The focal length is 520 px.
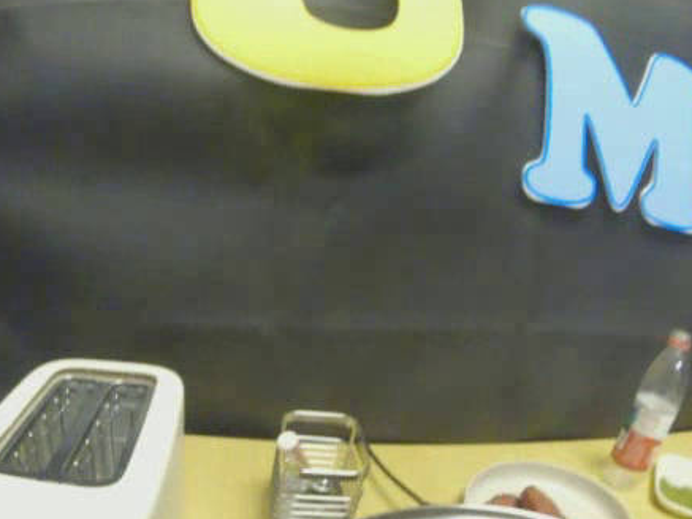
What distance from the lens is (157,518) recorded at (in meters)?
0.24

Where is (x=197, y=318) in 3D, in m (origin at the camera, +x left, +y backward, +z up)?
(0.161, -0.528, -0.073)

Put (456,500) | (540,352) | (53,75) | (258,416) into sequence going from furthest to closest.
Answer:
(540,352) → (258,416) → (456,500) → (53,75)

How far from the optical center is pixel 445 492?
516 millimetres

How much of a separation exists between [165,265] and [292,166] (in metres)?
0.18

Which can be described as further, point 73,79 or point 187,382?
point 187,382

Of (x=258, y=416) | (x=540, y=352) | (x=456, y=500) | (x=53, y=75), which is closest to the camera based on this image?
(x=53, y=75)

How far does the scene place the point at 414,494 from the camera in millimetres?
487

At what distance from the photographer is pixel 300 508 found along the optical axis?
0.41 metres

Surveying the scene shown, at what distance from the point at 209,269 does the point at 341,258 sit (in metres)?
0.15

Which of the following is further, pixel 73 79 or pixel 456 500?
pixel 456 500

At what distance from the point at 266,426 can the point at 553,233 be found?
1.530 ft

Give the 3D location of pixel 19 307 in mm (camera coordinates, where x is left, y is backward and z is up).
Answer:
(355, -469, -52)

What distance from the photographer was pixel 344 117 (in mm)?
536

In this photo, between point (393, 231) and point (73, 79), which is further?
point (393, 231)

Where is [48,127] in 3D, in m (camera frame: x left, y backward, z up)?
(0.290, -0.439, 0.167)

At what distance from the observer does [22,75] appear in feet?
1.38

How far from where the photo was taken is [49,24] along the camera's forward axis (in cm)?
42.0

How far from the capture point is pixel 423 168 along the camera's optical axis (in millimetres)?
578

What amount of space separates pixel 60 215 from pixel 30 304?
0.396 ft

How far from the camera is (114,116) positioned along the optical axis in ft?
1.51

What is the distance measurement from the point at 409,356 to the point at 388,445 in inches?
5.20

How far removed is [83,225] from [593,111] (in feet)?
2.18
